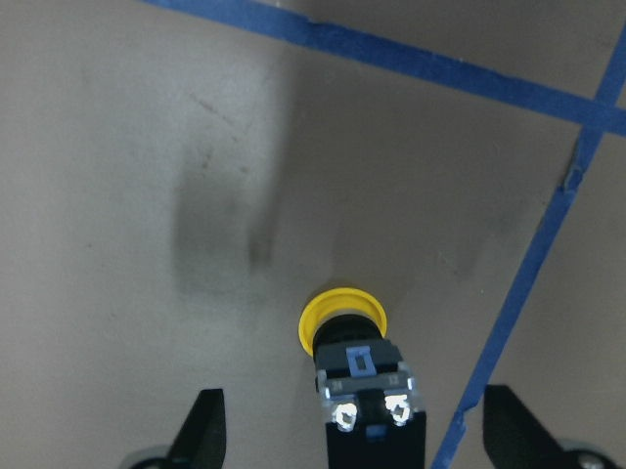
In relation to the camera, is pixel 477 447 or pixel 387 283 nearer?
pixel 387 283

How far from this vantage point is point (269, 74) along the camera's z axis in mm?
166

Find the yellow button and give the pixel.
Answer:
(359,362)

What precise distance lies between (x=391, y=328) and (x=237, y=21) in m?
0.142

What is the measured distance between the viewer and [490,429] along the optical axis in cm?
13.4

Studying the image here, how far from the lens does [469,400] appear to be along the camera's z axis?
0.750ft

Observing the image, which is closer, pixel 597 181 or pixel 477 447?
pixel 597 181

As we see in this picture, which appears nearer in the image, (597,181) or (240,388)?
(597,181)

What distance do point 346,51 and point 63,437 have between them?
21.6cm

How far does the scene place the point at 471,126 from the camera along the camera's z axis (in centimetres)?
17.9

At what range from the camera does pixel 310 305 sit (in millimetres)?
202

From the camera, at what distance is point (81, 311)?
19.4 cm

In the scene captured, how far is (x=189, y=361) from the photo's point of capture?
20.7 centimetres

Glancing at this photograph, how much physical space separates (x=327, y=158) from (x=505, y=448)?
11.4 centimetres

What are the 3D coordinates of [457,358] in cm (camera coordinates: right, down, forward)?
(6.5, 5.9, 21.7)

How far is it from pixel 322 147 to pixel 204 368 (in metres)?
0.114

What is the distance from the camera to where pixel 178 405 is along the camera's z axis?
8.47 inches

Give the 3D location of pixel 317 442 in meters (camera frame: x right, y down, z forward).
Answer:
(-0.002, 0.105, 0.231)
